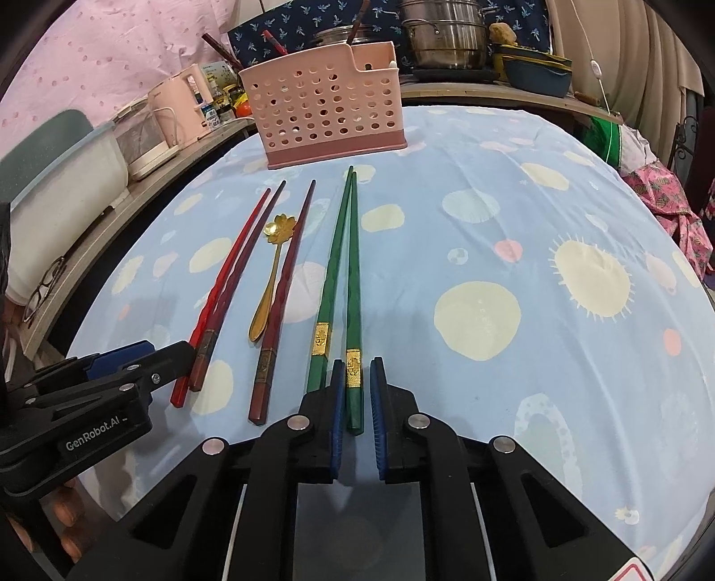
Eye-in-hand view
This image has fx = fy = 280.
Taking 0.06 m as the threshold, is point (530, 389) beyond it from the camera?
Yes.
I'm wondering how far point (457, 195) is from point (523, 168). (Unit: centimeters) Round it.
10 cm.
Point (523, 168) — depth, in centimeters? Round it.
23 cm.
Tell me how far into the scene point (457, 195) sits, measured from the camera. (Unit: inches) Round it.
8 in.
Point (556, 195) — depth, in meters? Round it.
0.19 m.
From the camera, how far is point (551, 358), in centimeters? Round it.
11 cm.
